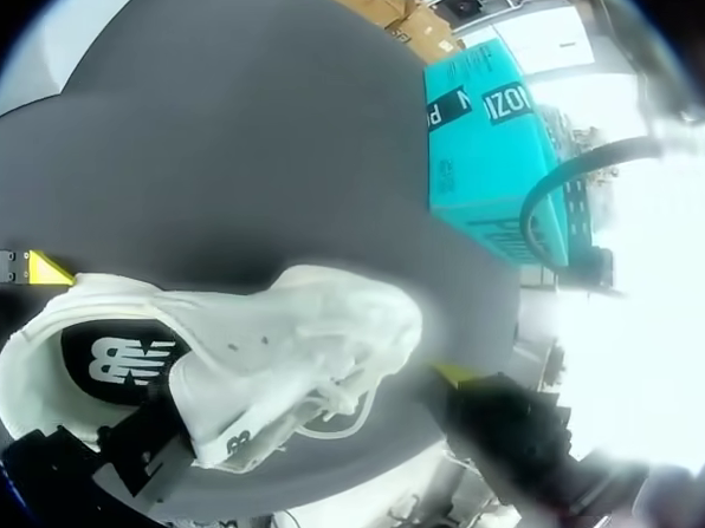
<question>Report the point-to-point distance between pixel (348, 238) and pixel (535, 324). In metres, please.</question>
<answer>2.91 m.</answer>
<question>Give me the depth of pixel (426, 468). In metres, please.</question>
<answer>1.77 m.</answer>
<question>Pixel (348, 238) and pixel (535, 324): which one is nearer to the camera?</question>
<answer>Pixel (348, 238).</answer>
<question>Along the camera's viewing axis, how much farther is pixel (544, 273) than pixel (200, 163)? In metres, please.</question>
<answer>2.02 m.</answer>
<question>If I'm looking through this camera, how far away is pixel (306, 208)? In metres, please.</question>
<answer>0.20 m.</answer>
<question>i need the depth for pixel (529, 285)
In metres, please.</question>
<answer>2.30 m.</answer>
